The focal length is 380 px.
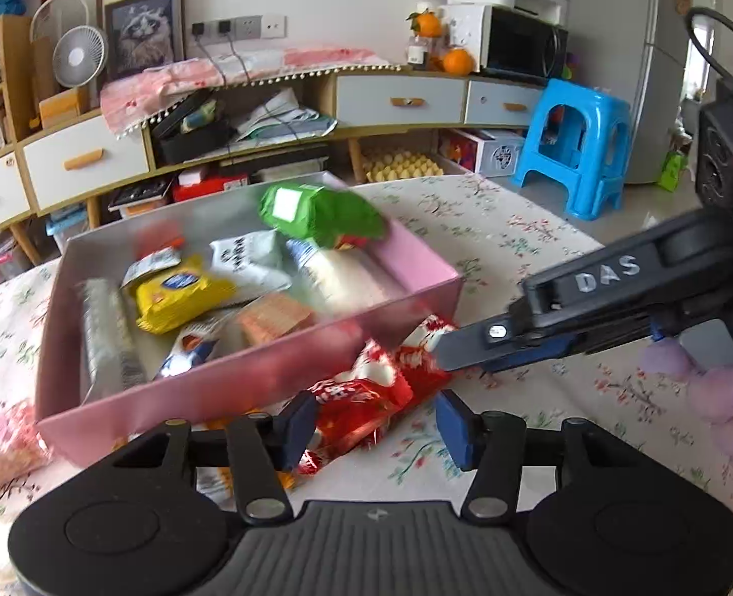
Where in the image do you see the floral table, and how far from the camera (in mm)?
(531,230), 370 mm

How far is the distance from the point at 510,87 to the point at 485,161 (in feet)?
1.04

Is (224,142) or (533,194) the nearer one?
(224,142)

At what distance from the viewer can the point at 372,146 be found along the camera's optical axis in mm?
1377

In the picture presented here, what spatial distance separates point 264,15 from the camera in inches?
37.21

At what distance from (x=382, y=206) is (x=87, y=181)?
890 millimetres

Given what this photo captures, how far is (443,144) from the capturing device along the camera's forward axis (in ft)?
4.84

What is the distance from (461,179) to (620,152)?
3.787 ft

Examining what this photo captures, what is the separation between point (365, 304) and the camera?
242 millimetres

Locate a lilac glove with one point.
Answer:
[724,396]

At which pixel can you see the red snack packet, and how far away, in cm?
[364, 396], 16.1 cm

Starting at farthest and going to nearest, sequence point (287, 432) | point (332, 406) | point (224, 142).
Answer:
point (224, 142) → point (332, 406) → point (287, 432)

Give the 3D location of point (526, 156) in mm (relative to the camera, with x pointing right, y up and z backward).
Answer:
(594, 534, -1255)

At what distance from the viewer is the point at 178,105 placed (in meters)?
0.80

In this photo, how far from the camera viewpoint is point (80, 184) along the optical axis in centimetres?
77.0

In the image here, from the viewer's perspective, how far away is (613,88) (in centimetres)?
120.8

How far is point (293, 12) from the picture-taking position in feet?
3.21

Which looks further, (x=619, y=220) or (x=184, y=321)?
(x=619, y=220)

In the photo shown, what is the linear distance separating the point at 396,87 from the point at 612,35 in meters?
1.08

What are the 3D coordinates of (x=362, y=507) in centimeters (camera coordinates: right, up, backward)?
(-0.1, -3.7, -5.9)
